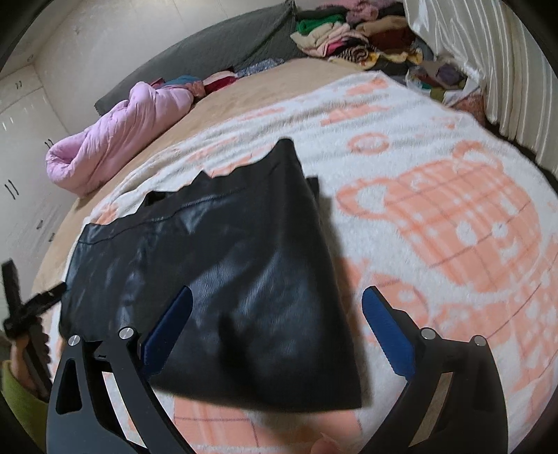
[request] Hey, which is nearer the camera, the spot at pixel x=111, y=133 or the spot at pixel x=284, y=295?
[reply] spot at pixel x=284, y=295
[request] Work out whether the spot at pixel x=286, y=299 or the spot at pixel x=329, y=376 is the more distant one.
[reply] spot at pixel x=286, y=299
[request] Which is more close to camera, the spot at pixel x=446, y=229 or the spot at pixel x=261, y=393?
[reply] spot at pixel x=261, y=393
[request] Using depth, how far is the spot at pixel x=329, y=376 from the spot at pixel x=261, y=393 (inches)?
[reply] 1.7
[request] Range to the spot at pixel x=310, y=49 (inches)?
[reply] 44.1
[request] How far is the spot at pixel x=310, y=49 to the spot at pixel x=111, y=133 (inches)?
[reply] 54.5
